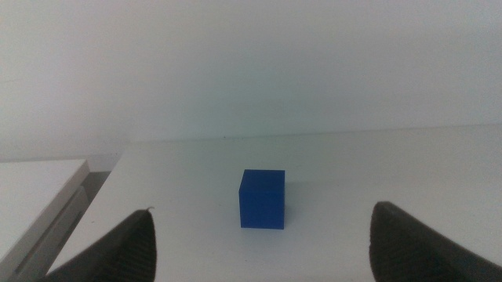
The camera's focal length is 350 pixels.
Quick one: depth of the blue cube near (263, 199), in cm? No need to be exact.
40cm
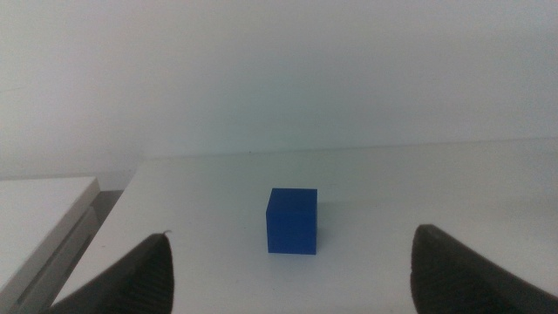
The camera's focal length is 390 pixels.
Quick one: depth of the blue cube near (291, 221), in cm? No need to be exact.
40cm
